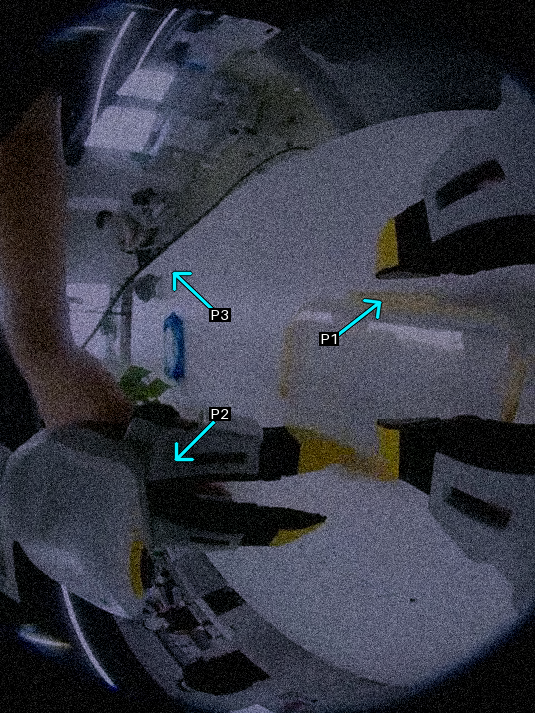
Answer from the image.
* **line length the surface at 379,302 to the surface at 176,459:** 21 centimetres
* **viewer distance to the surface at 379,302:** 21 centimetres
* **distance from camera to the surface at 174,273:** 68 centimetres
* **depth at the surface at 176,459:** 10 centimetres
